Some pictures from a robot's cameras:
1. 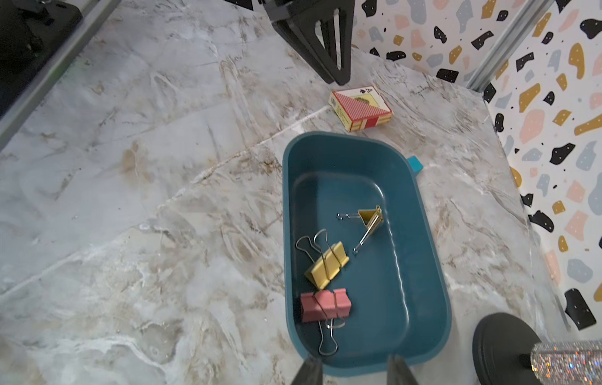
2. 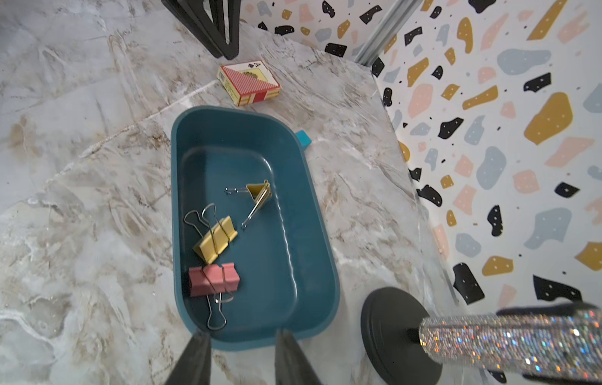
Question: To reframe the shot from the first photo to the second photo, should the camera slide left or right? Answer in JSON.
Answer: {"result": "right"}

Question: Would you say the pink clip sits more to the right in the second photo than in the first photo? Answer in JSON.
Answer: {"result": "no"}

